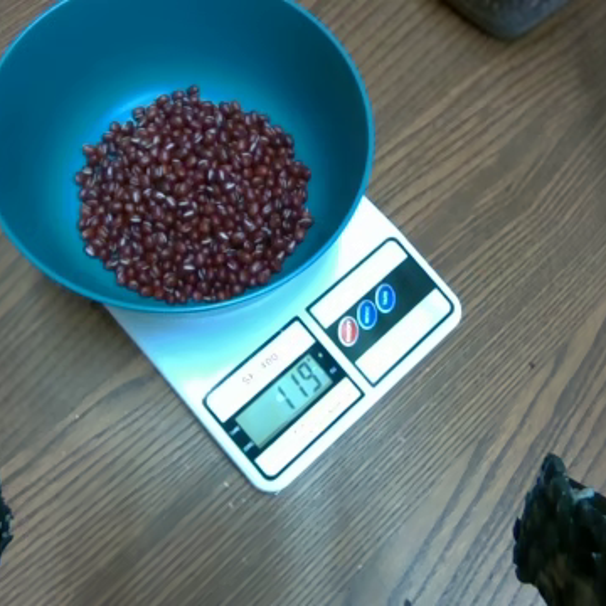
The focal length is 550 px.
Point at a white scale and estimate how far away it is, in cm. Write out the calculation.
Location: (280, 364)
Endpoints: (188, 404), (400, 230)
Apparent size = sqrt((400 - 188)^2 + (404 - 230)^2) = 274 px
Physical size: about 15.2 cm
Distance from the camera = focal length * physical size / apparent size = 550 * 15.2 / 274 = 30.5 cm
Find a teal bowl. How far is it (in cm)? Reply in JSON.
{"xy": [105, 53], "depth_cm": 27.4}
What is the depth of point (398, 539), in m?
0.28
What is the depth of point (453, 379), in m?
0.31
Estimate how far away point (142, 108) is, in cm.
29.8
